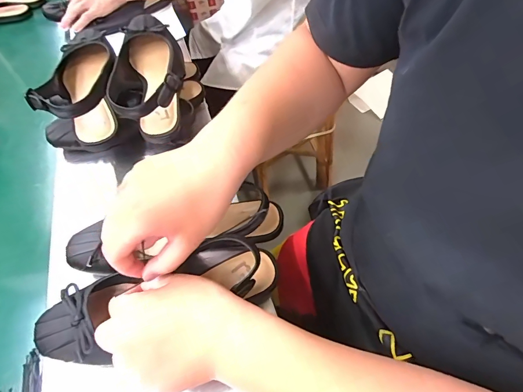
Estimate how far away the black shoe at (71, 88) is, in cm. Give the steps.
Opposite edges: (87, 30), (87, 146)
Real size across the line of sight ≈ 17.1 cm
Apparent size = 146 − 30 = 116 px
Focal length ≈ 340 px
Distance from the camera = focal length × real size ÷ apparent size = 340 × 17.1 ÷ 116 = 50.1 cm
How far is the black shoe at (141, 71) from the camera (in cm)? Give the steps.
Opposite edges: (156, 18), (145, 139)
Real size across the line of sight ≈ 18.8 cm
Apparent size = √((156 − 145)² + (139 − 18)²) = 121 px
Distance from the camera = focal length × real size ÷ apparent size = 340 × 18.8 ÷ 121 = 52.8 cm
